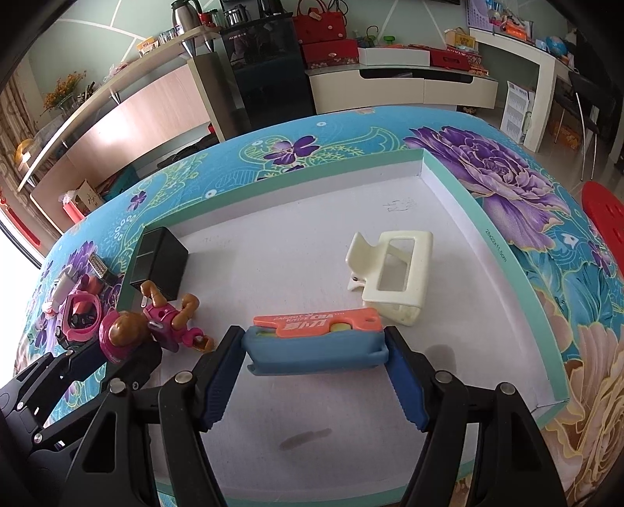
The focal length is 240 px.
What distance separates the cream clip at 394,277 from the camera (centimeters)?

approximately 13.4cm

Estimate, in the real 3D scene, the distance from the surface at 411,131 to the cream clip at 394,277. Measure in centimeters.

approximately 22.8cm

Depth to the surface at 411,131, please. Measure in centimeters.

approximately 25.0cm

Camera distance of the surface at 243,177 (centimeters)?

approximately 25.3cm

